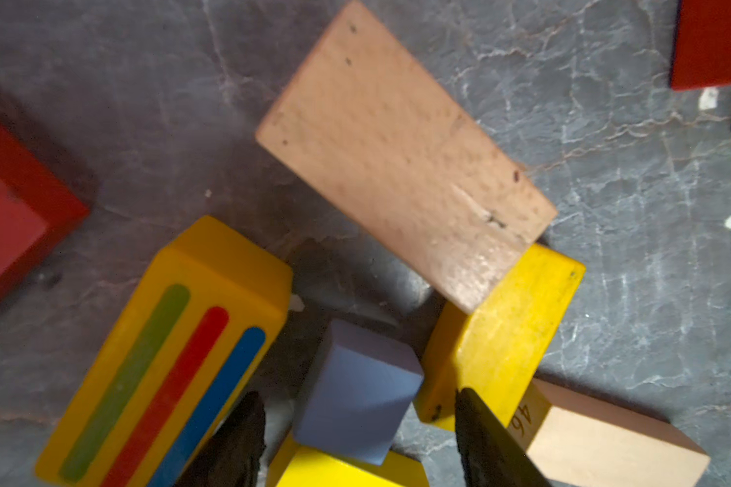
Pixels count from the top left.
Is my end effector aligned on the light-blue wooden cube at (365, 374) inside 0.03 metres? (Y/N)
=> Y
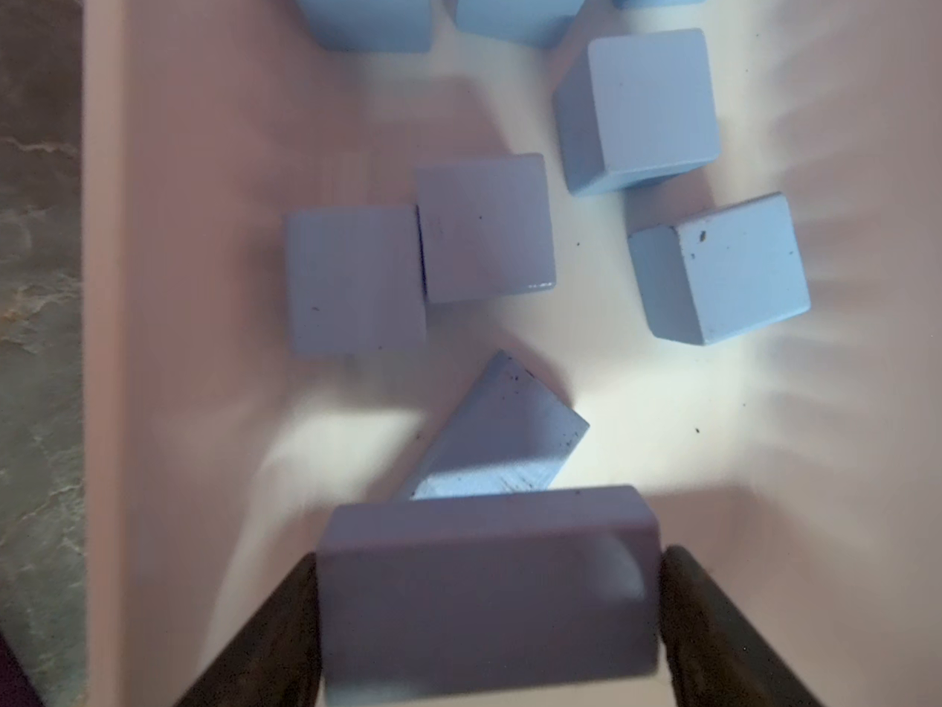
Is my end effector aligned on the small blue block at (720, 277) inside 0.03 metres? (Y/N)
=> N
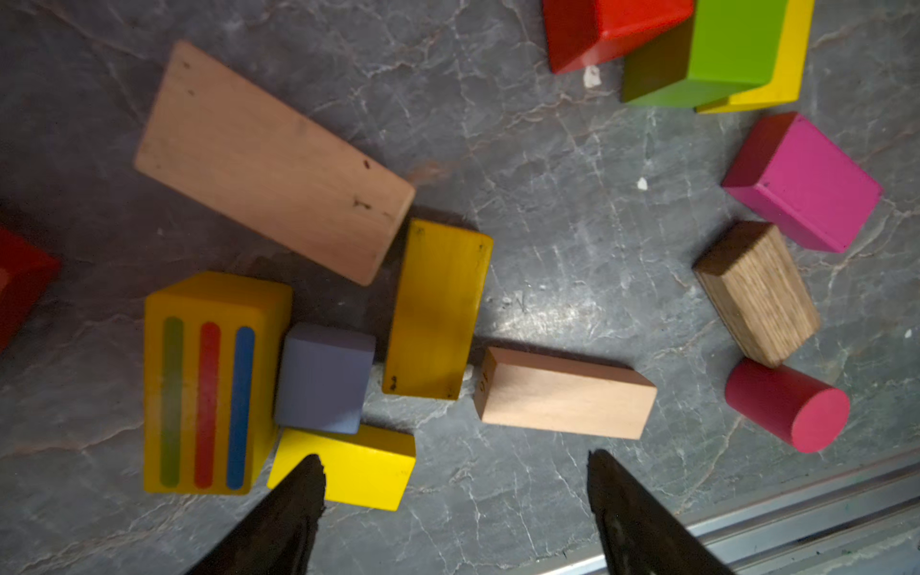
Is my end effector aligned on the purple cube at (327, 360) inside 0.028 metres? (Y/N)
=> N
